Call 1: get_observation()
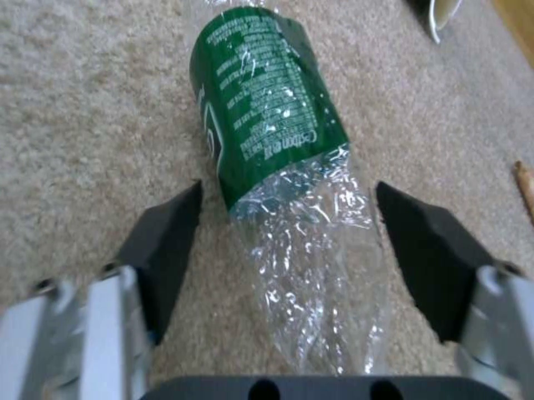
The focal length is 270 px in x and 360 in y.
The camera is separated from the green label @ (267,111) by 12.2 cm.
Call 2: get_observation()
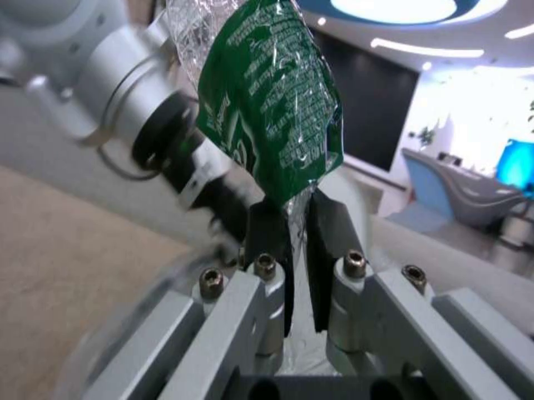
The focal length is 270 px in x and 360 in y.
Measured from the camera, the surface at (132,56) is 21.2 cm away.
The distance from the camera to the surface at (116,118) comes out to 21.4 cm.
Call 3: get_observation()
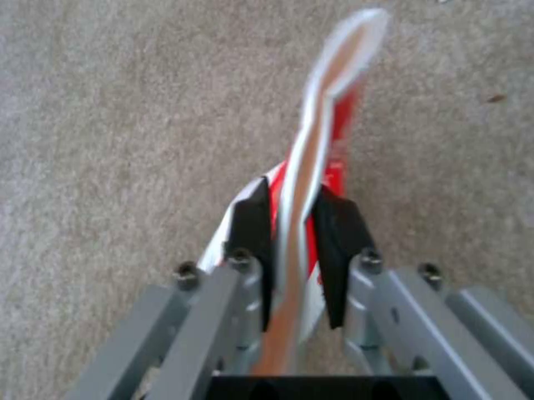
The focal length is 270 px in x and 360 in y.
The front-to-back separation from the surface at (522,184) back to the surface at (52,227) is 8.5 cm.
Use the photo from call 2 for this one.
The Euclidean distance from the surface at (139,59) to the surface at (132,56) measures 0.5 cm.
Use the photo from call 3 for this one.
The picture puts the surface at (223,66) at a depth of 26.1 cm.
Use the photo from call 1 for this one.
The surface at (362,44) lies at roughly 24.9 cm from the camera.
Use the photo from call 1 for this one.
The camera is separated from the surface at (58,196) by 11.1 cm.
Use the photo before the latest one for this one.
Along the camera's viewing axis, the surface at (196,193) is 22.5 cm out.
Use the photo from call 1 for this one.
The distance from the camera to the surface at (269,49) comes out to 13.1 cm.
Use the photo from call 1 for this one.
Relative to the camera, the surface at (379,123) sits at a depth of 22.0 cm.
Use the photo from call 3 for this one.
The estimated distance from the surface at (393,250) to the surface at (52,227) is 29.3 cm.
